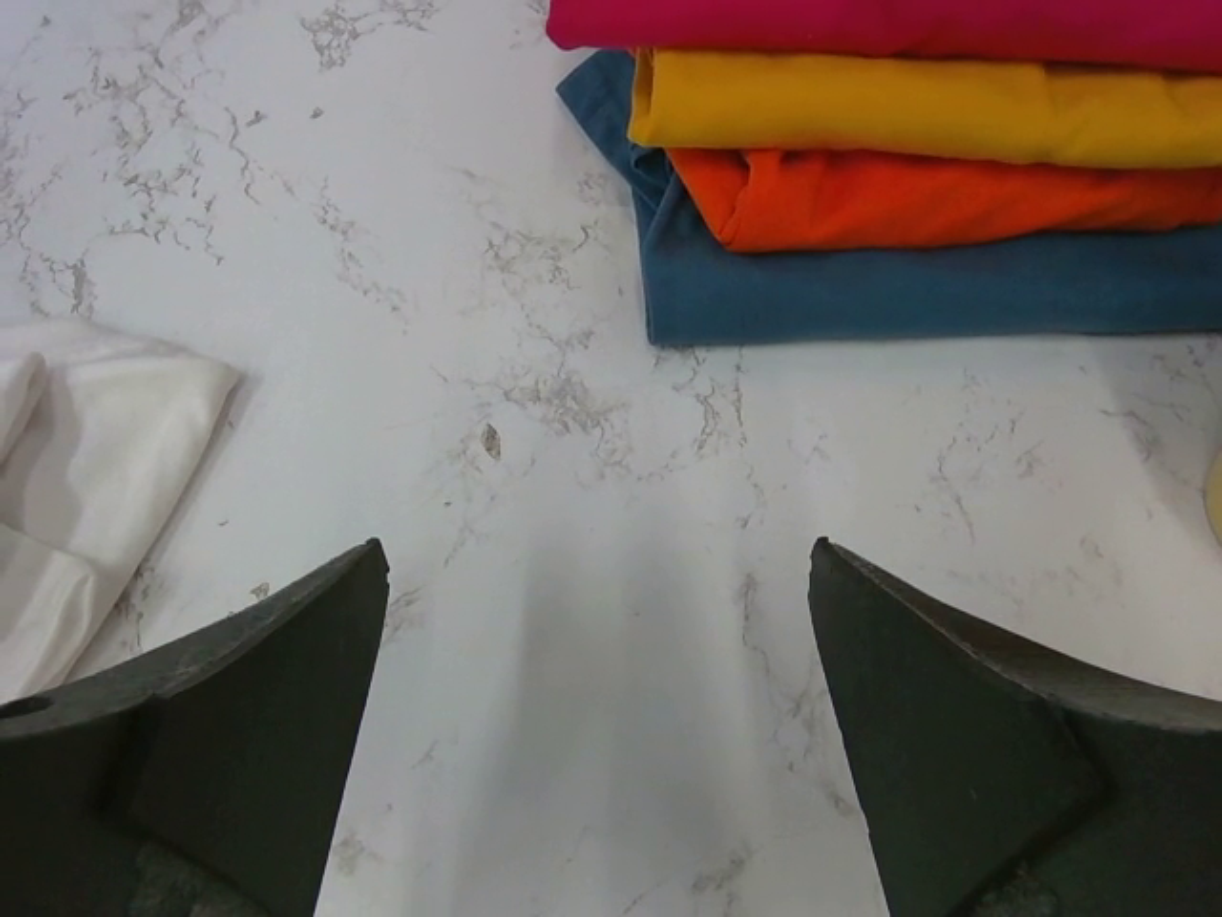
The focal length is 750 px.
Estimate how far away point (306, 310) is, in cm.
26.9
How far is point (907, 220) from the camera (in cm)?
23.1
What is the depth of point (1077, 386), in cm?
24.5
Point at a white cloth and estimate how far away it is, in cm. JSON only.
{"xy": [107, 415], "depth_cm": 24.0}
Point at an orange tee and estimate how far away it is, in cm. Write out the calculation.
Pixel: (760, 199)
Edge pixels: (944, 246), (945, 160)
Size in the image = sqrt((945 - 944)^2 + (246 - 160)^2) = 86 px
Actual size ≈ 2.6 cm
Depth = focal length * actual size / size in the image = 750 * 2.6 / 86 = 22.7 cm
